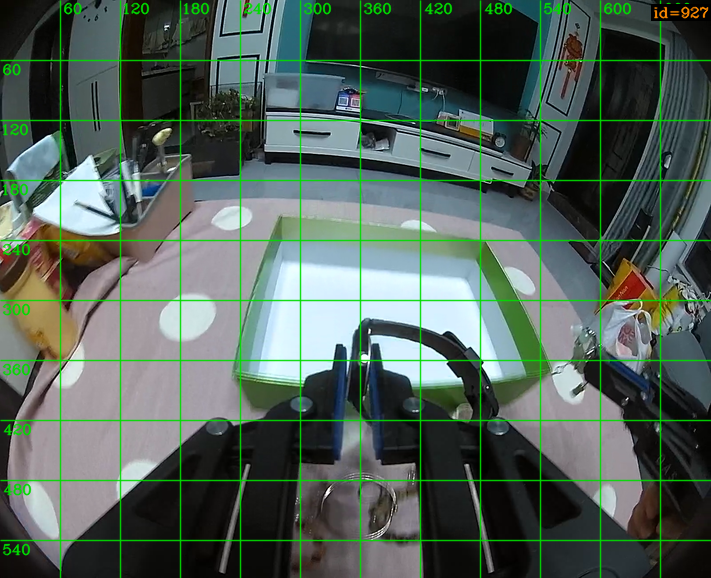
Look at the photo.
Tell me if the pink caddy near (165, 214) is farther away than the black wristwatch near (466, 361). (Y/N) Y
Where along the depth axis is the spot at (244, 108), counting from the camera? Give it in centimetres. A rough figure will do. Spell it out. one hundred forty-five centimetres
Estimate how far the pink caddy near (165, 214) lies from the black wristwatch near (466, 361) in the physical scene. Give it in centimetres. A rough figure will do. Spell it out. forty-three centimetres
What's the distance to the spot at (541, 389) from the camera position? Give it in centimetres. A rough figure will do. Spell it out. twenty-seven centimetres
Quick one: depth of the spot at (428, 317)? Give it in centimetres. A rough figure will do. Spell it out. thirty-three centimetres
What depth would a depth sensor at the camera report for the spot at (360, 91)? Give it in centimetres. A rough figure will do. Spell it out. one hundred fifty-one centimetres
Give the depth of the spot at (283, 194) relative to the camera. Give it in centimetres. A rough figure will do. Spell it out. one hundred thirty-nine centimetres
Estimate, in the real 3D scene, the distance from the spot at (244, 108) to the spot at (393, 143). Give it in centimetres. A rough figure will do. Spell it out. one hundred four centimetres
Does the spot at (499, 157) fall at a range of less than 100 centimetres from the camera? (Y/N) N
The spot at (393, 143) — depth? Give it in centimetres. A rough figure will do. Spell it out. one hundred sixty-three centimetres
